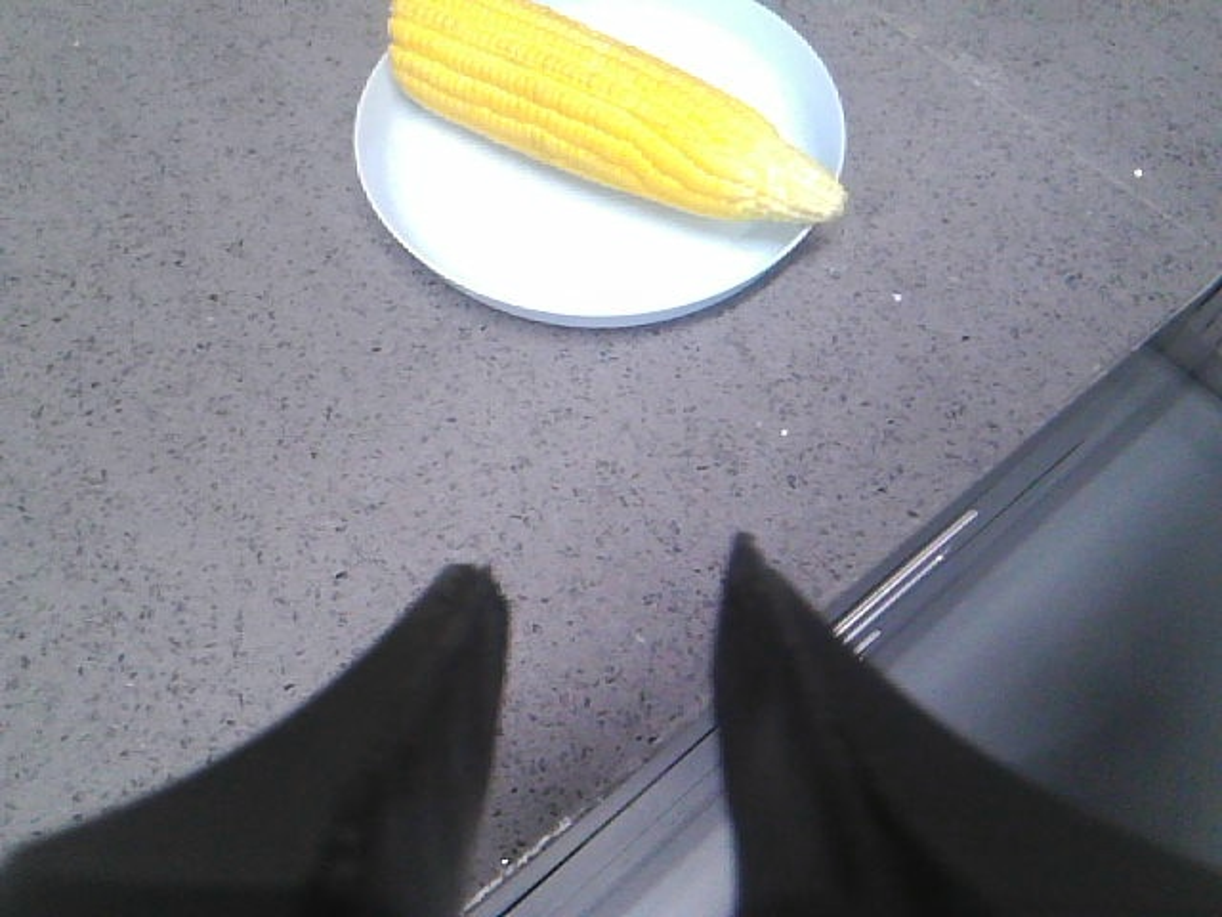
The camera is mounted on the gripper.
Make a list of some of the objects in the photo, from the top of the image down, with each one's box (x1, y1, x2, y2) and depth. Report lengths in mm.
white plate: [355, 0, 846, 327], 347 mm
yellow corn cob: [390, 0, 846, 222], 330 mm

